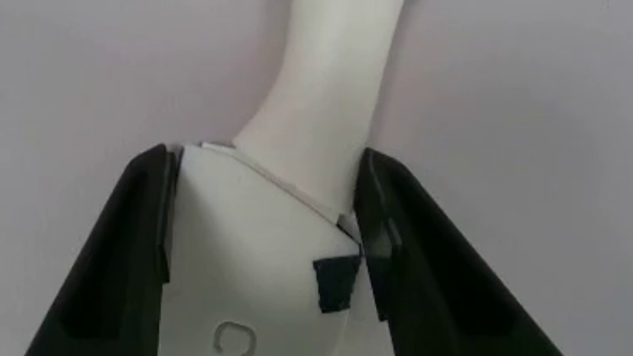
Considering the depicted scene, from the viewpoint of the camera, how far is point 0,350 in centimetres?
12.7

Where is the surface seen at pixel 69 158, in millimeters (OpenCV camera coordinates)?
(-57, -5, 121)

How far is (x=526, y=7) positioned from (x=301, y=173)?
2.49 inches

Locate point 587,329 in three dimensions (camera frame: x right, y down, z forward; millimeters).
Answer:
(64, 37, 147)

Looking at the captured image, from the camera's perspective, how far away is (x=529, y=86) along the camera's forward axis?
136mm

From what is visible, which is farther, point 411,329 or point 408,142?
point 408,142

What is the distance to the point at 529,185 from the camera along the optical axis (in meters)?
0.140

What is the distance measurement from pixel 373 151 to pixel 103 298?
6.4 centimetres

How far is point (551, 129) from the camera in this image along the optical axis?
13.8 centimetres

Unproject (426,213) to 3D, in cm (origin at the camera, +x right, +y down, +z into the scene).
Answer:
(1.9, 0.6, 10.4)

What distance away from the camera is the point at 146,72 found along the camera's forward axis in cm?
12.1

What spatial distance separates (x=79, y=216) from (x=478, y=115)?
0.095m

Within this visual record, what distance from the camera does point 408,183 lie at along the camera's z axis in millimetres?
111

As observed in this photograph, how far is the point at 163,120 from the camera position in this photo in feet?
0.403

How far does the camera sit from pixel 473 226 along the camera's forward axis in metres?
0.139

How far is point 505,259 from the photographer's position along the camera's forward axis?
0.142 metres

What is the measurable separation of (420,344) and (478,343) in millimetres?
12

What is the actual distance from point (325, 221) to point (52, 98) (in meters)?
0.066

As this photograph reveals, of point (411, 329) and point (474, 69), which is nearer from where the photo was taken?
point (411, 329)

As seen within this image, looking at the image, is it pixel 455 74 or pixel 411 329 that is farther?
pixel 455 74
